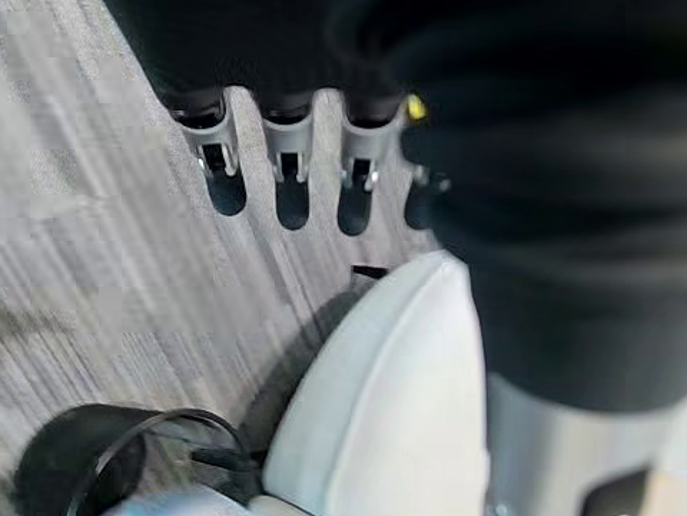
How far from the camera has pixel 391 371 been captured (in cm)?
62.1

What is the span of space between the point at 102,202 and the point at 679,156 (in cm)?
70.4

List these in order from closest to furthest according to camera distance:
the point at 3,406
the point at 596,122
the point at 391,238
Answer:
the point at 596,122 → the point at 3,406 → the point at 391,238

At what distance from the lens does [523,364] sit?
61 mm

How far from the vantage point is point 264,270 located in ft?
2.78

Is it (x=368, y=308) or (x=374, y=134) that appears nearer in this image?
(x=374, y=134)

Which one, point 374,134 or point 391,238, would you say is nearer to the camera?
point 374,134

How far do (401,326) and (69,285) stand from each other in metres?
0.46

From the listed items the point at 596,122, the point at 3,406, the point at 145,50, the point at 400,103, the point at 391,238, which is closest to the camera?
the point at 596,122

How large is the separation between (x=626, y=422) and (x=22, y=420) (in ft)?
2.23

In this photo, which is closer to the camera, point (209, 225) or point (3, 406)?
point (3, 406)

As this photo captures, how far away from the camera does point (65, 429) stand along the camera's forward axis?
0.55 meters

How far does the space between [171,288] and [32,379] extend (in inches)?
8.30

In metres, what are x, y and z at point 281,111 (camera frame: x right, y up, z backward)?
(-0.020, 0.047, -0.148)

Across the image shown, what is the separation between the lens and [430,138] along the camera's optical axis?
0.06 meters

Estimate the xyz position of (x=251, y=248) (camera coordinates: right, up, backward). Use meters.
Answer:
(-0.169, 0.016, -0.829)

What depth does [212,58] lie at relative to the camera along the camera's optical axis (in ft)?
0.29

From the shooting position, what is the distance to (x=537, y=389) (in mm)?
61

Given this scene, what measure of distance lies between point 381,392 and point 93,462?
0.34m

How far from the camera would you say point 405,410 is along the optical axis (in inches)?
22.71

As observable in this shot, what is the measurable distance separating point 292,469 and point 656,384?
671 mm

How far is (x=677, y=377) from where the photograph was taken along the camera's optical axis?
0.06m

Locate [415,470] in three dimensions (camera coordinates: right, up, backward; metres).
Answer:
(0.091, -0.268, -0.542)
